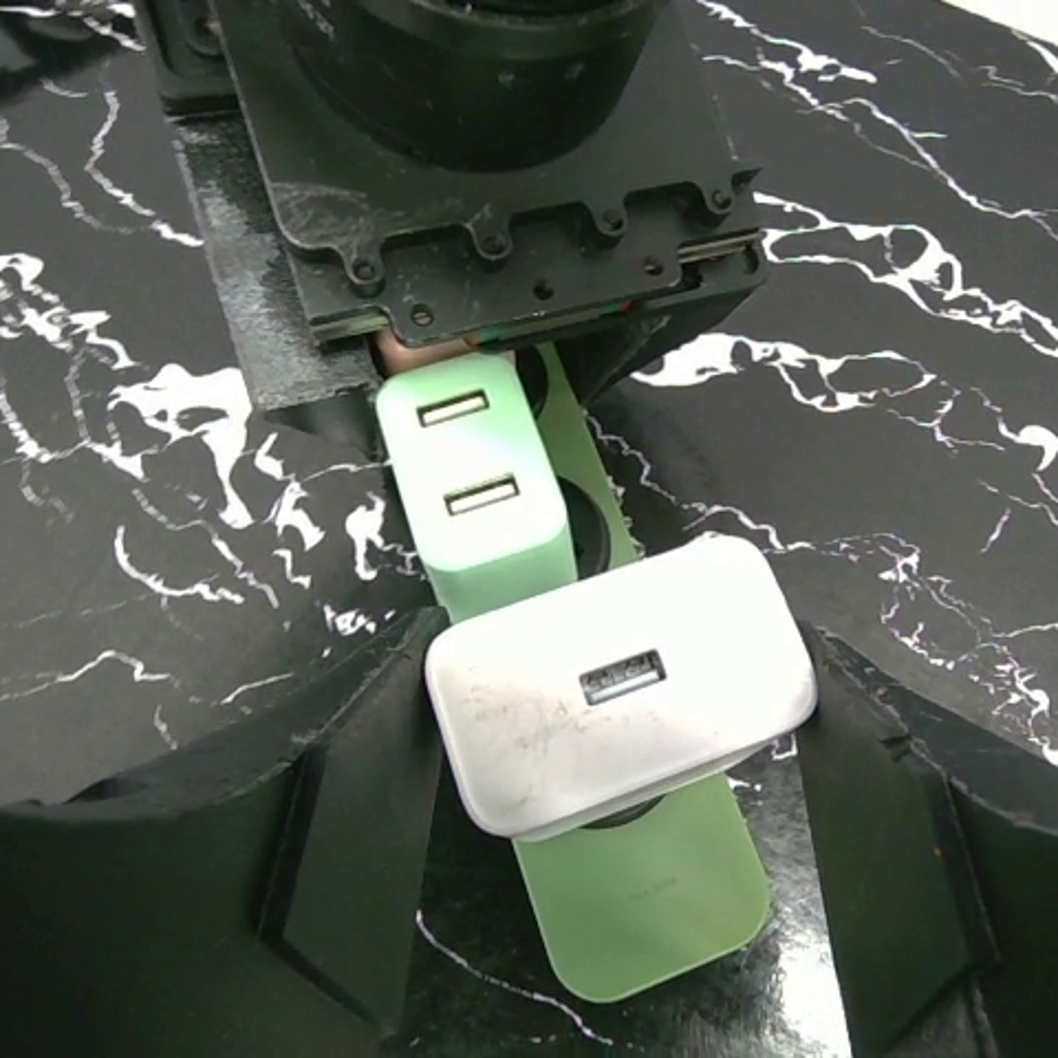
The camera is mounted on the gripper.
Question: Report the depth value at the white plug at (x=618, y=688).
Answer: approximately 0.124 m

Question: For the white plug at (x=618, y=688), is its width over 0.067 m?
Answer: no

Question: real length of the white plug at (x=618, y=688)?
Answer: approximately 0.054 m

